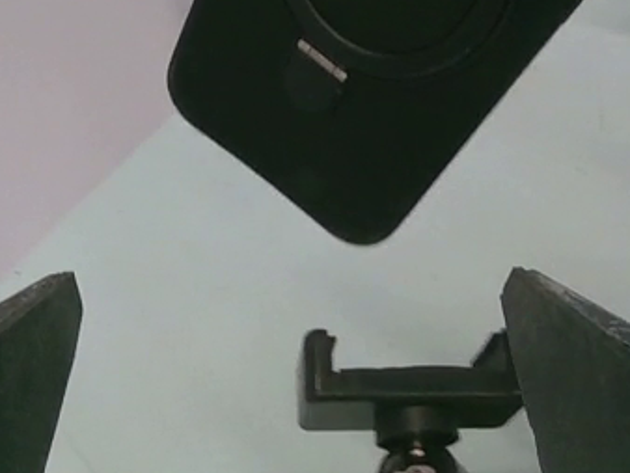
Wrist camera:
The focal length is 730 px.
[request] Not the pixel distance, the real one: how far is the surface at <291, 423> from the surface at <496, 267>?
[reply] 6.6 inches.
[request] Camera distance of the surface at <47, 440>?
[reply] 3.9 inches.
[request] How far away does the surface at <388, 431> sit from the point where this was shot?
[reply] 9.4 inches.
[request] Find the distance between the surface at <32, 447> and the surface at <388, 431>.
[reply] 6.3 inches.
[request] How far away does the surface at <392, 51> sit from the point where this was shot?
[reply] 6.2 inches.
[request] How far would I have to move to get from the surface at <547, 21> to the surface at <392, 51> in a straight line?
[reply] 1.3 inches.
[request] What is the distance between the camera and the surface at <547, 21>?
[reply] 5.5 inches.
